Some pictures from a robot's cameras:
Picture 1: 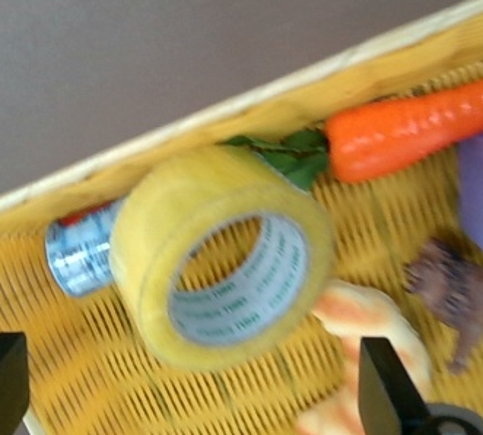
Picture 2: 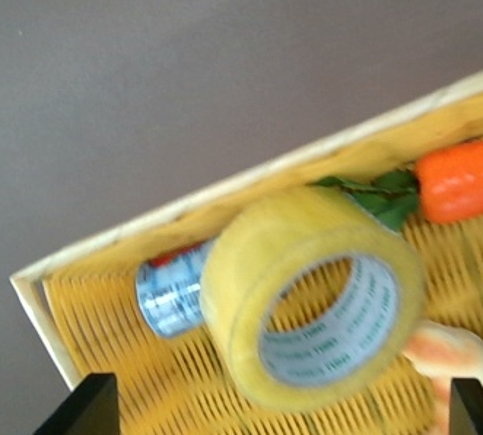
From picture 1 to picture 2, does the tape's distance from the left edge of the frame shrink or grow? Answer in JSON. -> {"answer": "grow"}
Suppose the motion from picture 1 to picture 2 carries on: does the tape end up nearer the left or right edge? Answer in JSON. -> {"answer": "right"}
